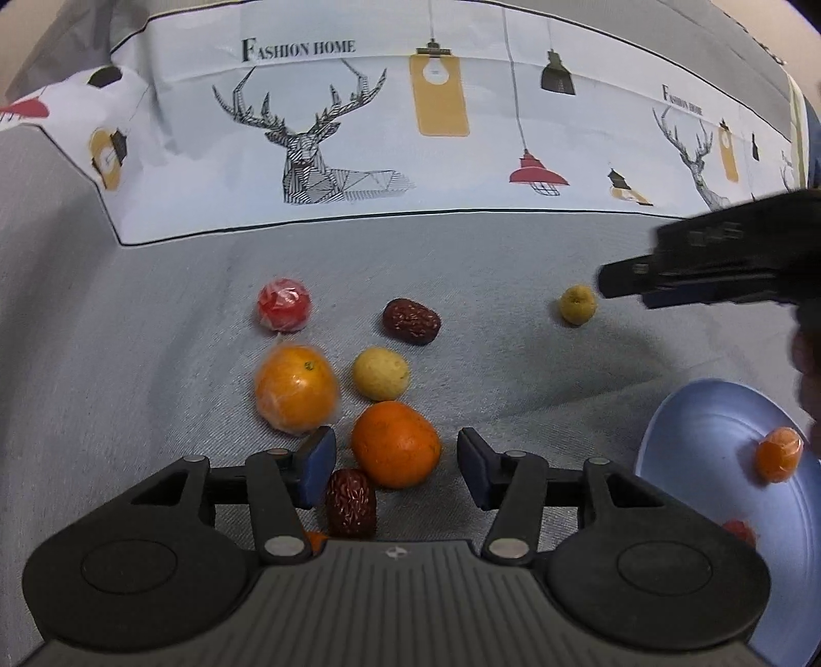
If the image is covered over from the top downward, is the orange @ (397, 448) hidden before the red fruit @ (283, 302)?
no
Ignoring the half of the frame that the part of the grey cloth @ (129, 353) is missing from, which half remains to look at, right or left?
left
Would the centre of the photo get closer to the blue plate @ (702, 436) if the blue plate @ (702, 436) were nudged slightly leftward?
yes
